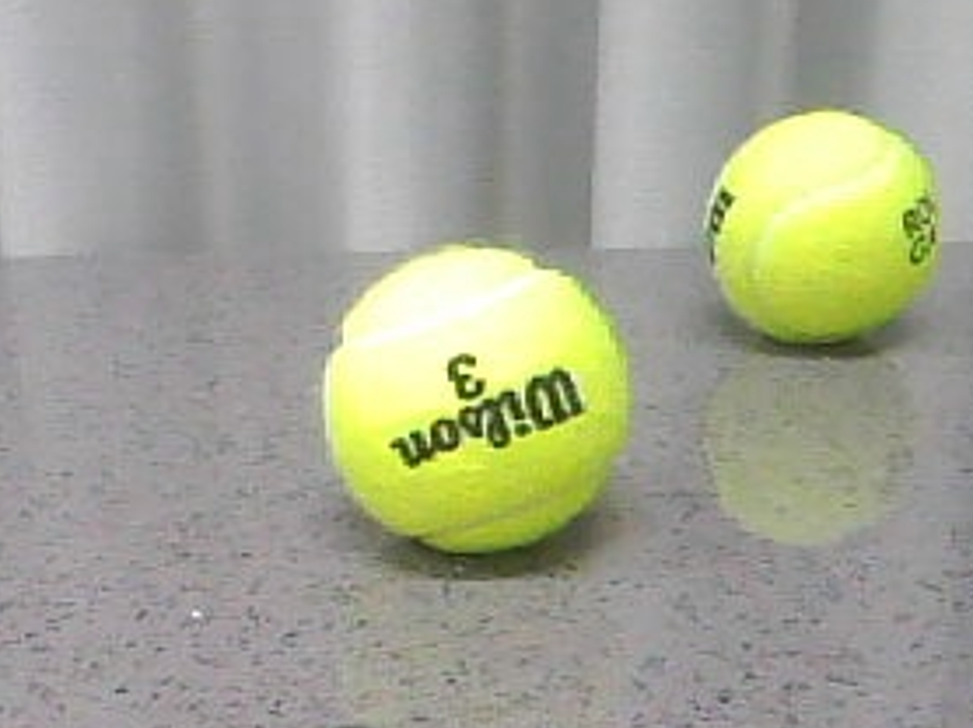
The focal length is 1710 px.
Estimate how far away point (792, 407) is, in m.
0.492
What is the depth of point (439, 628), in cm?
37.1
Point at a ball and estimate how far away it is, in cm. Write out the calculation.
Pixel: (477, 376)
Opposite edges: (323, 399), (628, 399)
Apparent size = 628 - 323 = 305 px
Real size ≈ 6.9 cm
Depth = focal length × real size / apparent size = 1710 × 6.9 / 305 = 38.7 cm
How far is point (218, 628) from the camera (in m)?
0.377
